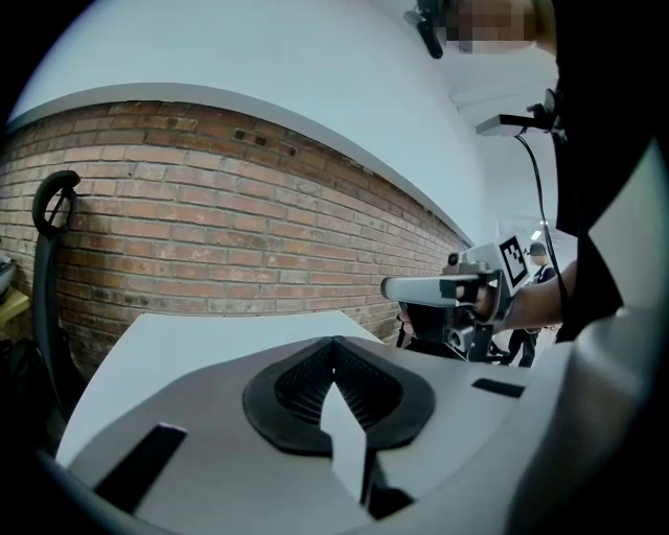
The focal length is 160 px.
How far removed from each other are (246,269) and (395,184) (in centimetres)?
78.6

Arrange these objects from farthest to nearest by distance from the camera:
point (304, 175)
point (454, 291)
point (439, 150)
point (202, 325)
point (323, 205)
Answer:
point (439, 150) → point (323, 205) → point (304, 175) → point (202, 325) → point (454, 291)

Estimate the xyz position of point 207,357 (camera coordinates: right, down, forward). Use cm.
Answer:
(-30.9, 22.6, 29.1)

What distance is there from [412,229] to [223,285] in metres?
1.06

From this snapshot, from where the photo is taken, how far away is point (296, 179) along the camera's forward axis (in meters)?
0.52

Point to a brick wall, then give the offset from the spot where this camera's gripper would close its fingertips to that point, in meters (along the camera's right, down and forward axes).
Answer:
(208, 239), offset (-0.397, -0.134, 0.301)

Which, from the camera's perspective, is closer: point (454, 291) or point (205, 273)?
point (454, 291)

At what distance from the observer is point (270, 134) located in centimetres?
43.0

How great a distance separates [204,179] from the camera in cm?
36.3

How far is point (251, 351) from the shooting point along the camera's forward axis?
363 mm

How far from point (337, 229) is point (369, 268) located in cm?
28.1

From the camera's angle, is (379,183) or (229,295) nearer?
(229,295)

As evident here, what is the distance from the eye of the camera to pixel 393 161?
0.58 m

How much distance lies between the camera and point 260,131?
411mm

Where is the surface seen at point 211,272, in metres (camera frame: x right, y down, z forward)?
(-0.392, 0.021, 0.431)

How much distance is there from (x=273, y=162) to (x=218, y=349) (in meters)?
0.60

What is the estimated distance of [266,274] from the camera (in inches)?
20.95

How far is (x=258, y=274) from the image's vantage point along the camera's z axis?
1.698 ft
